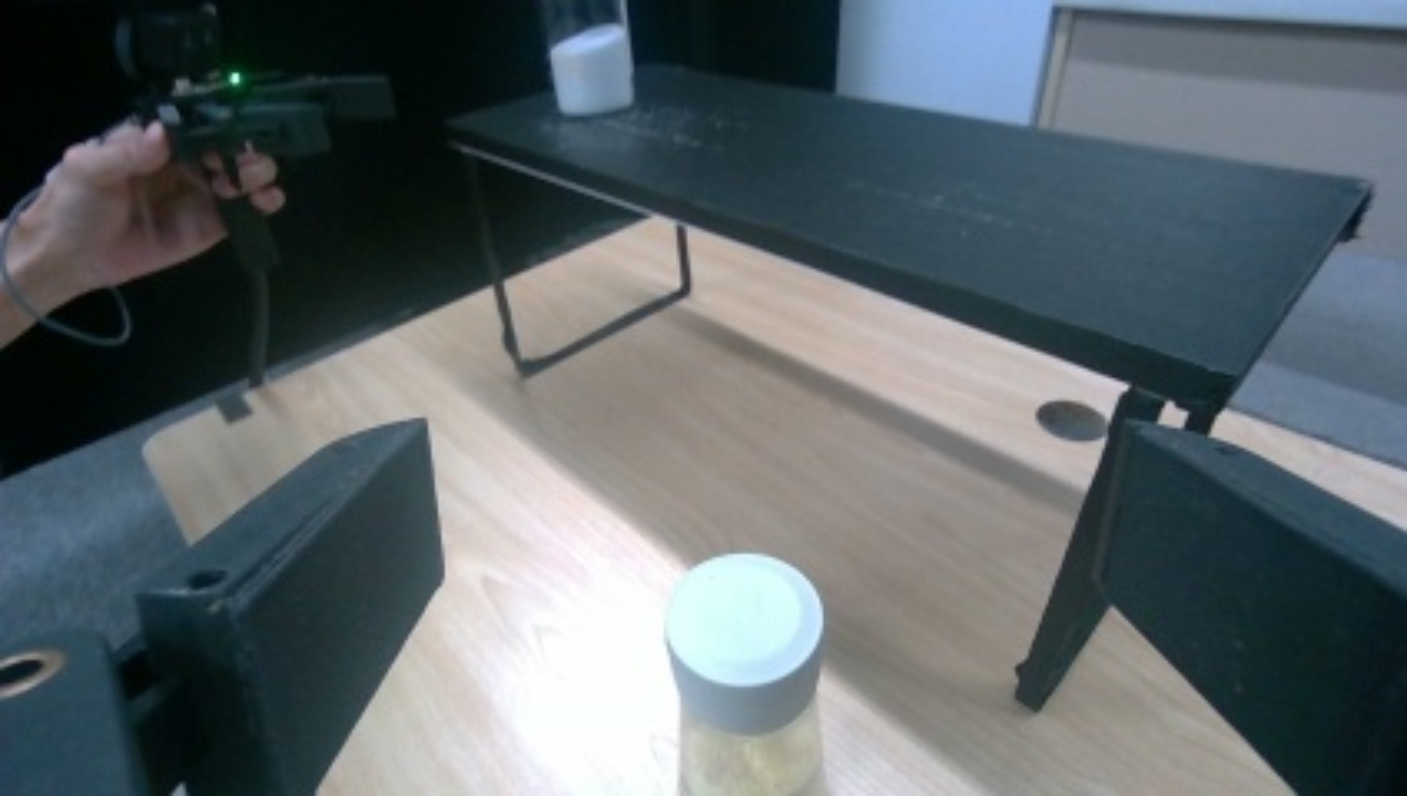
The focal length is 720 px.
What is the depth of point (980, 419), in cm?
65.4
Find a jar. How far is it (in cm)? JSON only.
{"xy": [748, 674], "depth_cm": 28.5}
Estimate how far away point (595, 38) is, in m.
0.577
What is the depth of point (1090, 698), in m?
0.432
